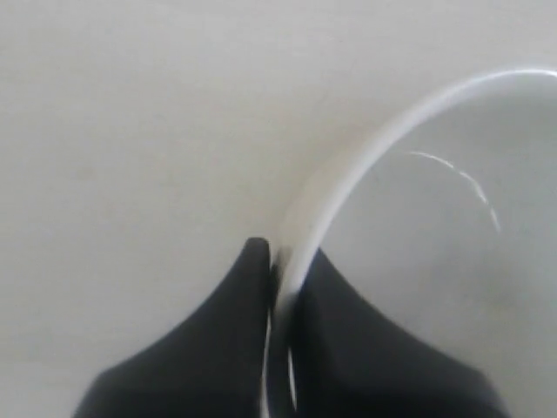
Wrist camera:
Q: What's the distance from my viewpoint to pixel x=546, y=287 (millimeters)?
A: 158 mm
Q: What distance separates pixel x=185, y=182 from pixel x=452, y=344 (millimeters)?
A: 119 mm
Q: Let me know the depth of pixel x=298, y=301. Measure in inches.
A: 3.5 in
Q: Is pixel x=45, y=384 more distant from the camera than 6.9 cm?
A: yes
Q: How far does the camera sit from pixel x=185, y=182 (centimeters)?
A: 15.2 cm
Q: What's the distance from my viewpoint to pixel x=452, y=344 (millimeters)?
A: 168 mm
